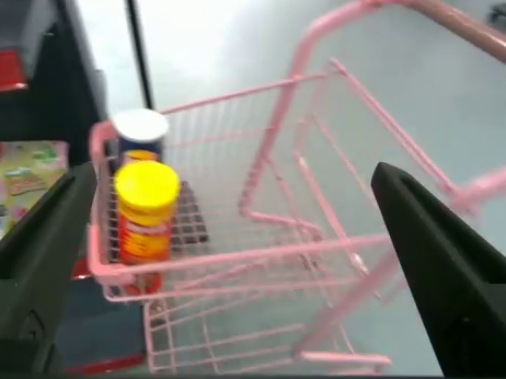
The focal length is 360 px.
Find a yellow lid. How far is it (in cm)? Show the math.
Location: (146, 181)
Endpoints: (115, 185), (179, 185)
Size in pixels = 179 − 115 = 64 px
Physical size ≈ 6.9 cm
Distance = focal length × physical size / size in pixels = 360 × 6.9 / 64 = 38.8 cm
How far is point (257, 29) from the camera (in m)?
2.549
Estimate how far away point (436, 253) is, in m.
0.086
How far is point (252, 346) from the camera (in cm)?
103.1
